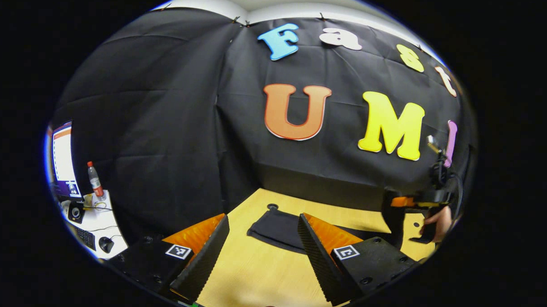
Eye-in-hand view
Input: I need to know: is the spot at pixel (242,225) nearer the camera than the spot at pixel (259,157) is?
1: Yes
2: No
Output: 1
Input: Can you measure the spot at pixel (182,197) to the spot at pixel (149,155)?
1: 115.6 inches
2: 12.1 inches
3: 25.6 inches
4: 54.4 inches
Output: 2
Input: Out of the spot at pixel (182,197) and the spot at pixel (375,124), which one is the farther away?
1: the spot at pixel (375,124)
2: the spot at pixel (182,197)
Output: 2
Input: Compute the depth of the spot at pixel (249,189) in camera coordinates.
1: 31.3 inches
2: 55.5 inches
3: 98.5 inches
Output: 1
Input: Does the spot at pixel (149,155) or the spot at pixel (248,172) sit farther from the camera?
1: the spot at pixel (248,172)
2: the spot at pixel (149,155)
Output: 1
Input: Please estimate how far the spot at pixel (249,189) lies from the spot at pixel (259,157).
1: 41.2 inches
2: 25.3 inches
3: 9.5 inches
4: 15.5 inches
Output: 3
Input: Please compute the straight-line distance between the spot at pixel (248,172) and the spot at pixel (375,124).
1: 16.1 inches
2: 43.6 inches
3: 26.5 inches
Output: 3
